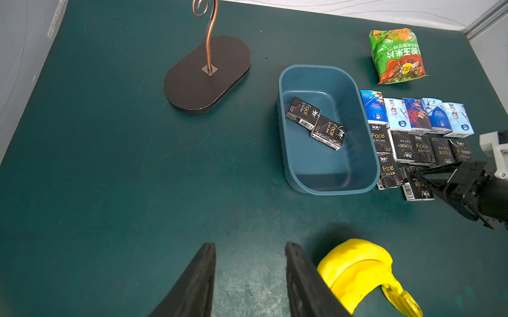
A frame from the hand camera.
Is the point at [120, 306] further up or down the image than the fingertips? Down
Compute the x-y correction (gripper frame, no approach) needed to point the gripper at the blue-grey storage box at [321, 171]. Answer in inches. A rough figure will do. Right: 5in / down: 4in
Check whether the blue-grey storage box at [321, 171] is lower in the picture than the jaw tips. No
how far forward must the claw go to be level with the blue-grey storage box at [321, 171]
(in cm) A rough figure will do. 24cm
